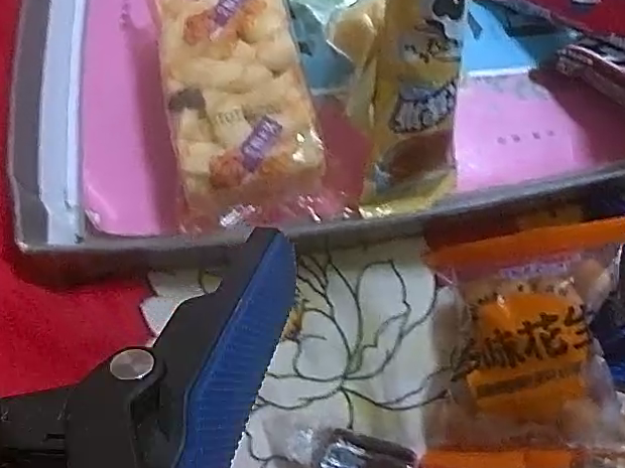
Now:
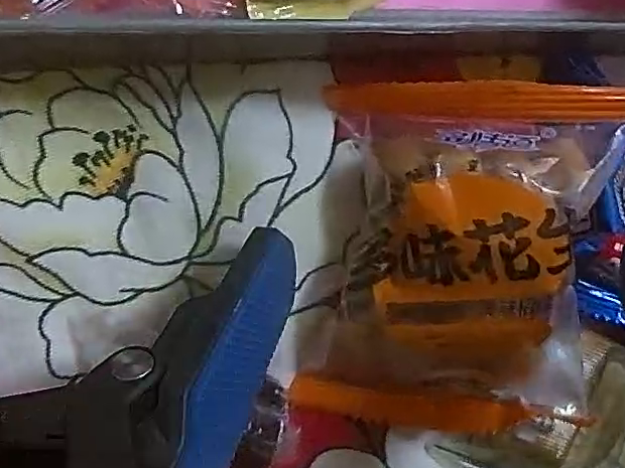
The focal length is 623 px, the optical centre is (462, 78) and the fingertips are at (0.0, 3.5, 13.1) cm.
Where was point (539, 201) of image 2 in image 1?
[564, 303]
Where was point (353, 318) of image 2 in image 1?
[457, 402]
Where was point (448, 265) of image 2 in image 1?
[511, 353]
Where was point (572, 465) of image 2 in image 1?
out of view
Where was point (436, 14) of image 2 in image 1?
[491, 191]
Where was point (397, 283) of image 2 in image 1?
[481, 371]
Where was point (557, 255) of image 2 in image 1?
[579, 335]
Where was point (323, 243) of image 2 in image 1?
[434, 356]
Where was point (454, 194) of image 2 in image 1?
[509, 307]
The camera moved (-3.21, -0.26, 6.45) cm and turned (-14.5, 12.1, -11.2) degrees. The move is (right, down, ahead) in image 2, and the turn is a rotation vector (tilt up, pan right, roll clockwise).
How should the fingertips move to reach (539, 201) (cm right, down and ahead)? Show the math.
In image 1: (564, 303)
Lens distortion: large, but it has little effect on this depth
With the camera's turn undone = (564, 303) rotated by (14.5, -12.1, 11.2) degrees = (402, 138)
Shift in x = 402 - 539 = -137 px
Pixels from centre = 402 - 462 = -60 px
Depth = (focal length · move right - pixels from centre · move ahead) / shift = (623 · (-3.21) - (-60) · 6.45) / (-137) = (-1999.83 - (-387)) / (-137) = -1612.83 / (-137) = 11.8 cm
Right of the camera = (x - centre x) · depth / focal length = (539 - 462) · 11.8 / 623 = 1.5 cm
Down from the camera = (y - centre y) · depth / focal length = (201 - 78) · 11.8 / 623 = 2.3 cm
Offset = (right, down, depth) - fingertips = (1.5, 2.3, 11.8) - (0.0, 3.5, 13.1) = (1.5, -1.2, -1.3) cm
Would the fingertips close on that exact spot? maybe
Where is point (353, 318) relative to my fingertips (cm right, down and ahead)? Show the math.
In image 1: (457, 402)
Lens distortion: too large to triangulate
Estimated depth ≈ 12.3 cm
Right of the camera ≈ -2.3 cm
Down from the camera ≈ 5.1 cm
Offset = (right, down, depth) - fingertips = (-2.3, 5.1, 12.3) - (0.0, 3.5, 13.1) = (-2.3, 1.6, -0.8) cm
Would the fingertips close on that exact spot? maybe
